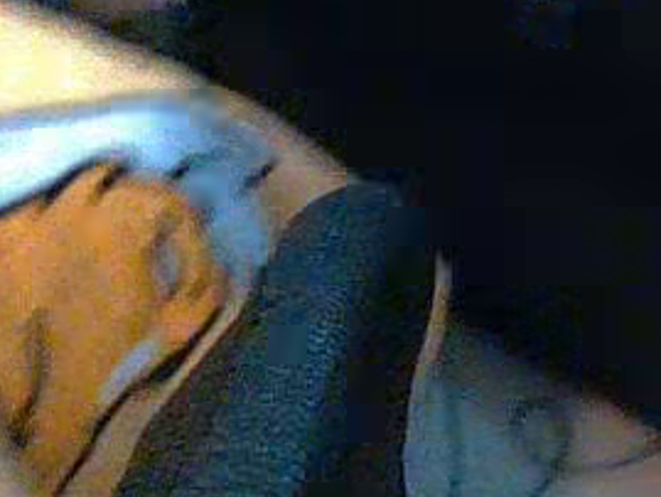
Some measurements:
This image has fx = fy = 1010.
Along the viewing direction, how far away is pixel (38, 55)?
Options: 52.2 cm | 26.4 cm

52.2 cm

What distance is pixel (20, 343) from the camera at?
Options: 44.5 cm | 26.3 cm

44.5 cm

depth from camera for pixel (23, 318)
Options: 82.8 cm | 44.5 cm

44.5 cm

